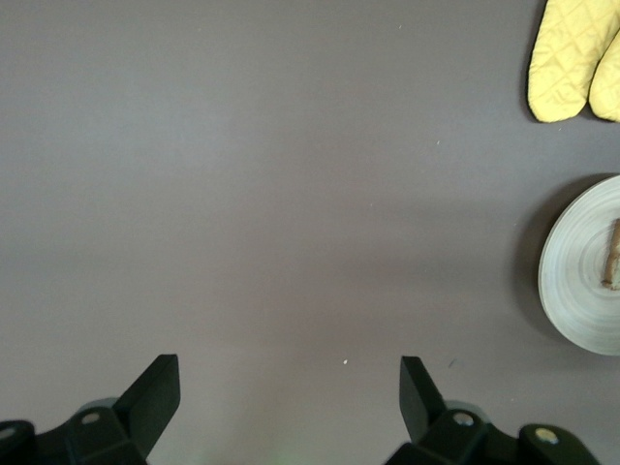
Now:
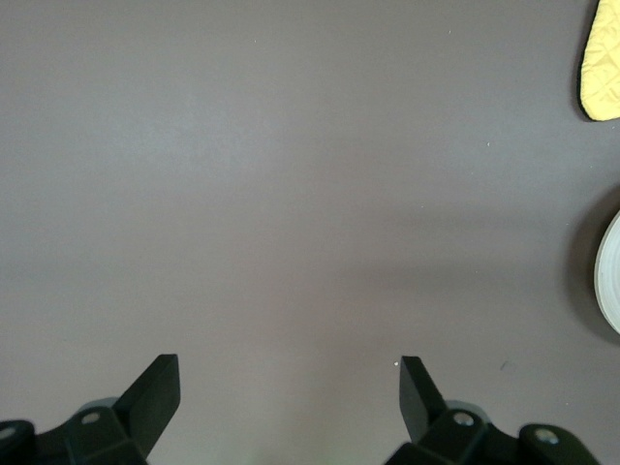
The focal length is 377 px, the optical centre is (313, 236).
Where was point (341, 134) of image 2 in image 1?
[289, 129]
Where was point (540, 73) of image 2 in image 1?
[489, 72]
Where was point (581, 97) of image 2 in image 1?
[529, 98]
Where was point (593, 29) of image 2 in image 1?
[540, 30]
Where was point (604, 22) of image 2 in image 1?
[552, 24]
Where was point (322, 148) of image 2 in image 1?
[269, 143]
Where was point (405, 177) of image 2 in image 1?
[354, 175]
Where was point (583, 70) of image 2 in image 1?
[531, 71]
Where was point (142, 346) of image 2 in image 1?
[84, 344]
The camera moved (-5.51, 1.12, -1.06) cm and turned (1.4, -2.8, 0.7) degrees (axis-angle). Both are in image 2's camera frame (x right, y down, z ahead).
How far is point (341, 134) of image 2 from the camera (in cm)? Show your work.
Match in image 1: (289, 129)
Lens distortion: small
With the camera's turn undone = (289, 129) rotated by (-1.4, 2.8, -0.7) degrees = (306, 139)
Shift in x = 306 - 341 = -35 px
Pixels from centre = 306 - 313 = -7 px
Depth = (focal length * move right - pixels from centre * move ahead) / shift = (377 * (-5.51) - (-7) * (-1.06)) / (-35) = (-2077.27 - 7.42) / (-35) = -2084.69 / (-35) = 59.6 cm
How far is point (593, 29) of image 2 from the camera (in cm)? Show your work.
Match in image 1: (540, 30)
Lens distortion: small
With the camera's turn undone = (540, 30) rotated by (-1.4, 2.8, -0.7) degrees = (560, 33)
Shift in x = 560 - 593 = -33 px
Pixels from centre = 560 - 313 = 247 px
Depth = (focal length * move right - pixels from centre * move ahead) / shift = (377 * (-5.51) - 247 * (-1.06)) / (-33) = (-2077.27 - (-261.82)) / (-33) = -1815.45 / (-33) = 55.0 cm
